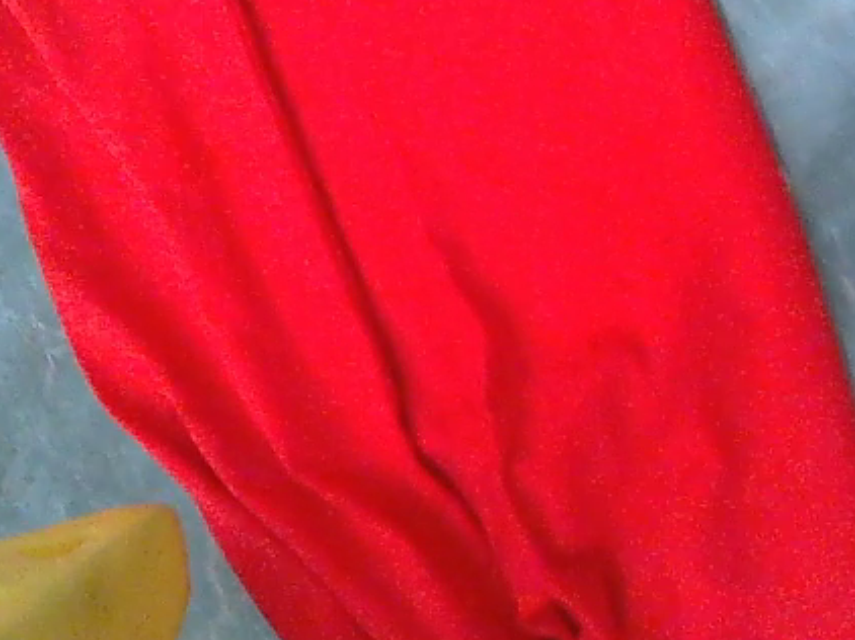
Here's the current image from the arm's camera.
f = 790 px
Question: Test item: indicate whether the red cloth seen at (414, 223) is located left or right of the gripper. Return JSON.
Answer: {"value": "left"}

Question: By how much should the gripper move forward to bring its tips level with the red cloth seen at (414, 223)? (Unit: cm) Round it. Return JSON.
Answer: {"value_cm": 14}

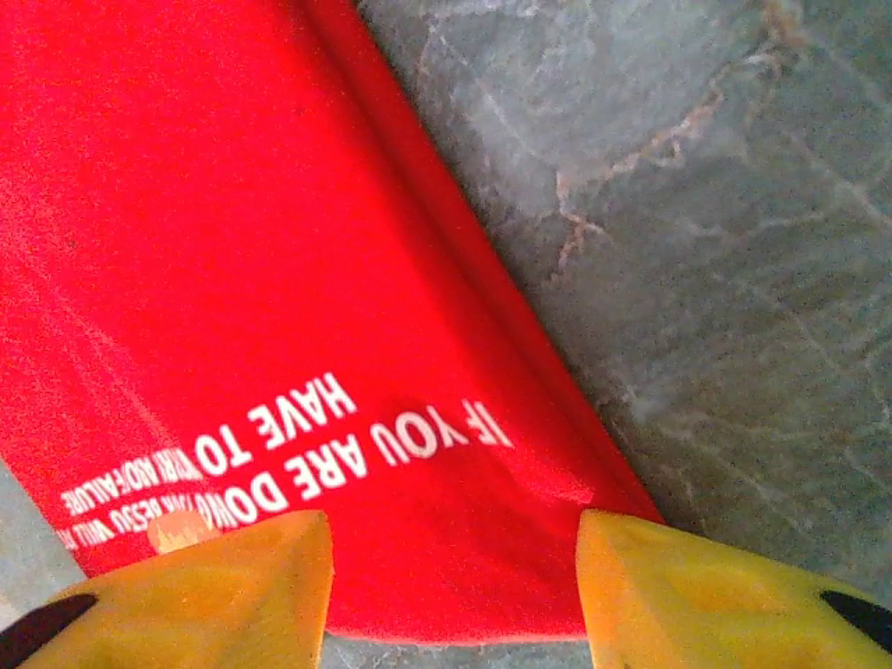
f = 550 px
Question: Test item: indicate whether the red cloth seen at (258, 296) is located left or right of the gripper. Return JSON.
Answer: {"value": "left"}

